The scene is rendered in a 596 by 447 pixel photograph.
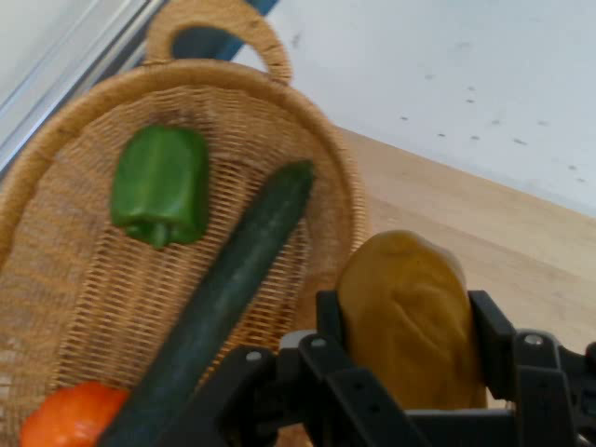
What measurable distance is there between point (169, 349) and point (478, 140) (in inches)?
11.32

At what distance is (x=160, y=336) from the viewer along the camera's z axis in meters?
0.426

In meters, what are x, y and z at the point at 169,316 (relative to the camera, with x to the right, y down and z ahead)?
(-0.098, 0.071, 0.429)

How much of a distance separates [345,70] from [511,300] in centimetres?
23.7

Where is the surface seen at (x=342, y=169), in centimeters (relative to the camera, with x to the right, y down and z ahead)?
(2.9, -3.6, 37.9)

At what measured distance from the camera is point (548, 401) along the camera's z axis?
0.103 meters

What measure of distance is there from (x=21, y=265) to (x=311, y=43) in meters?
0.303

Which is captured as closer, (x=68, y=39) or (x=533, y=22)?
(x=533, y=22)

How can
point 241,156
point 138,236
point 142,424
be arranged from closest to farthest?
point 142,424
point 138,236
point 241,156

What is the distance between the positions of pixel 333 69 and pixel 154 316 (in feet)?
0.848

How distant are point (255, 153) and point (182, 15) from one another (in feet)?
0.399

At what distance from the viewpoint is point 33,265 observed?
429mm

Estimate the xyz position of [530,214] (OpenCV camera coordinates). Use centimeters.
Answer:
(17.4, -0.6, 42.7)

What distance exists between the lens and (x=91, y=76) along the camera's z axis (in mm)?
546

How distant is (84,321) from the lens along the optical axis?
437mm

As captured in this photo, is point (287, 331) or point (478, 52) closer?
point (287, 331)

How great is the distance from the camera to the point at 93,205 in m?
0.454

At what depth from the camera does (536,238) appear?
0.421 m

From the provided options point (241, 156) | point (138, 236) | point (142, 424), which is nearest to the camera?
point (142, 424)

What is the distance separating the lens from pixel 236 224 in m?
0.412

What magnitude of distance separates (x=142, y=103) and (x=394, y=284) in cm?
32.4

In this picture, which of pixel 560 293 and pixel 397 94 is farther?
pixel 397 94

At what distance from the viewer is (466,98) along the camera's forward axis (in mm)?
469
